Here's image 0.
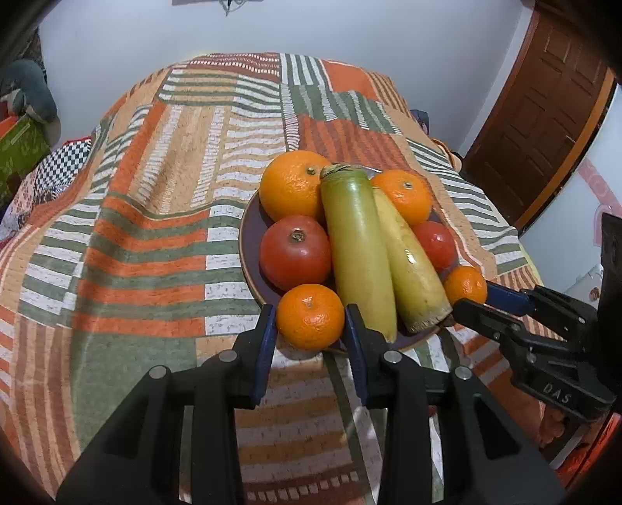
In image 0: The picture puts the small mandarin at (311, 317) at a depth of 10 cm.
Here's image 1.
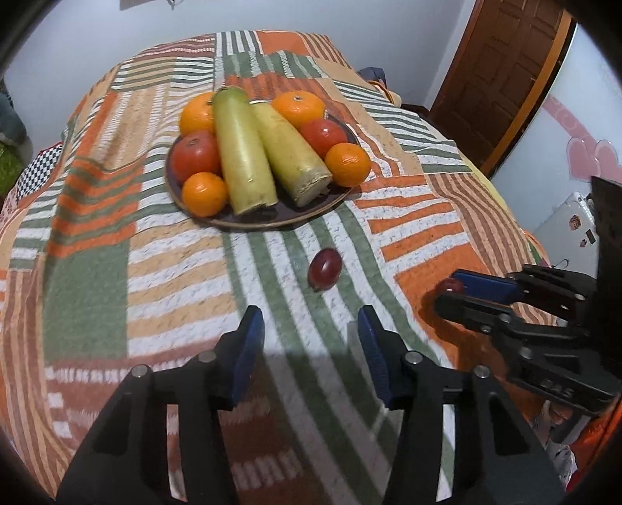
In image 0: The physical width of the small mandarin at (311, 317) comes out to 3 cm.
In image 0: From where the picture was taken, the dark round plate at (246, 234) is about 17 cm away.
